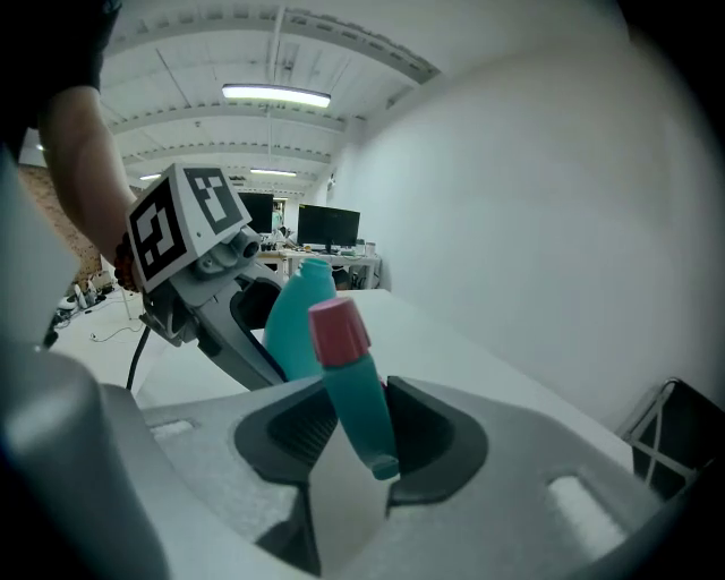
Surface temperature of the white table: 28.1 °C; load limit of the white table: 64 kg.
How much distance separates the camera from the surface at (485, 300) in inches? A rough figure will do. Digits only.
35

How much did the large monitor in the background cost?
The photo can't show what the monitor cost.

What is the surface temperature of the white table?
The white table's surface temperature is 28.1 °C.

Of the two, the bottle at pixel (295, 318) and the surface at (321, 431), which is closest to the camera?
surface at (321, 431)

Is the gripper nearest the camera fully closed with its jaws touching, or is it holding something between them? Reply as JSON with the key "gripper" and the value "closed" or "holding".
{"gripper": "holding"}

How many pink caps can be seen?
Just one

Looking at this photo, is the surface at (213, 317) farther from the camera than the surface at (327, 211)?
No

